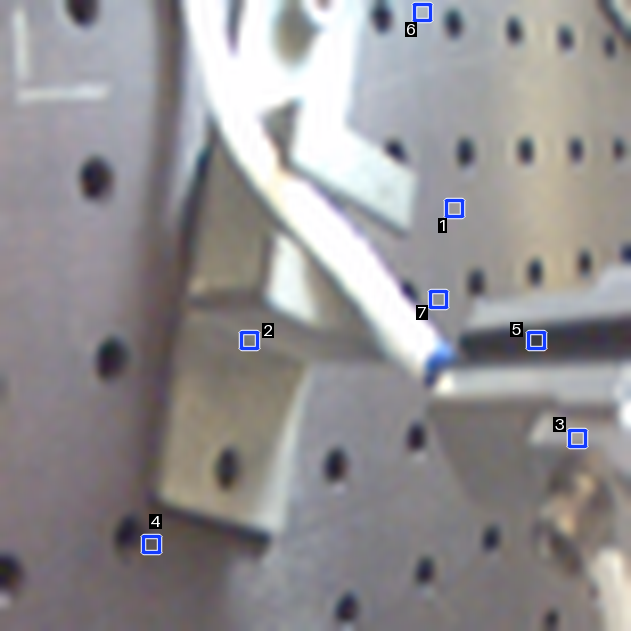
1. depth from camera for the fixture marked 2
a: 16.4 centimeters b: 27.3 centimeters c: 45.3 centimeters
a
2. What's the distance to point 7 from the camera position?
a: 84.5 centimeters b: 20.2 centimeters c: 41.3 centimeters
b
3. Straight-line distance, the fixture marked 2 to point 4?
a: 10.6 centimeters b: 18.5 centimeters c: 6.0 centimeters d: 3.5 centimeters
d
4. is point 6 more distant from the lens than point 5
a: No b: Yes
b
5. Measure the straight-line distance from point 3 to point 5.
2.1 centimeters
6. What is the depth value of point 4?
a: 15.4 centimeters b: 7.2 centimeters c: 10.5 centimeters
a
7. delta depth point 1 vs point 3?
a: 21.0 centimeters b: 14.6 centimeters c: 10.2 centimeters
c
